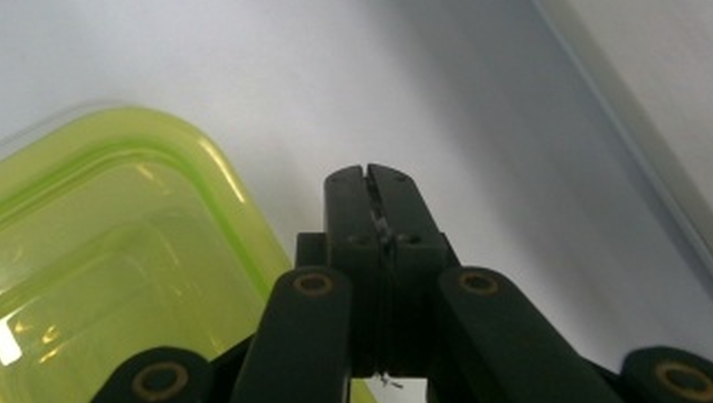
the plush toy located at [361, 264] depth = not found
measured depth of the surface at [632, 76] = 5.7 in
